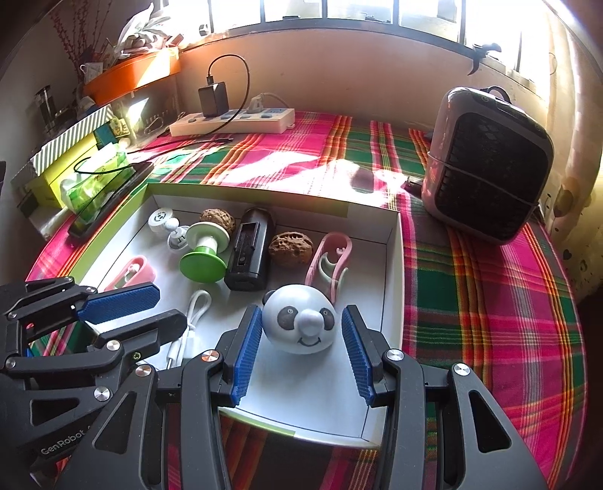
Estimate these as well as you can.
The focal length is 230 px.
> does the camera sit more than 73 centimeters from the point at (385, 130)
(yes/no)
No.
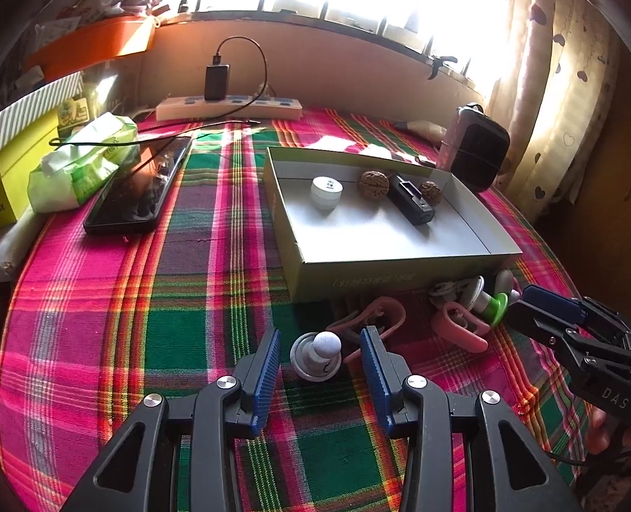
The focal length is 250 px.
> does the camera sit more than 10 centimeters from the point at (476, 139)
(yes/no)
Yes.
